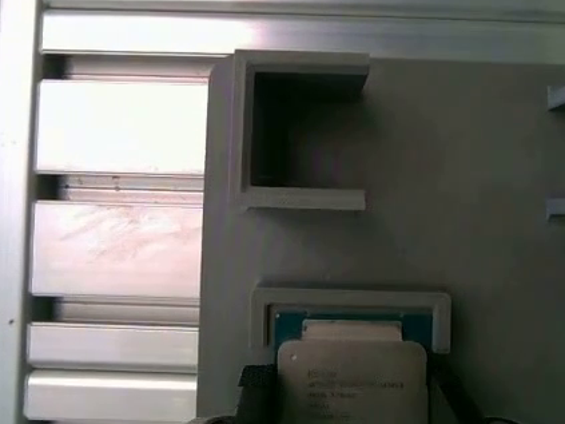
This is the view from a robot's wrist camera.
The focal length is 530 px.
[request] distance camera the spot at pixel <529, 423>
[reply] 16.4 cm
[request] How far apart, point to point, are the spot at pixel <516, 4> and the spot at pixel <504, 353>?
[reply] 11.3 cm
[request] Judging from the image, how far is the spot at pixel <225, 76> from the spot at pixel <369, 270>?
[reply] 7.6 cm
[request] Estimate depth: the spot at pixel <504, 353>.
[reply] 16.3 cm
[request] I want to know how far the spot at pixel <369, 270> is from the camera.
[reply] 16.5 cm
[request] From where this photo was taken, how far away is the spot at pixel <78, 131>?
[reply] 17.8 cm
[request] Tell me the distance between the spot at pixel <78, 131> and the spot at pixel <529, 423>.
[reply] 17.2 cm
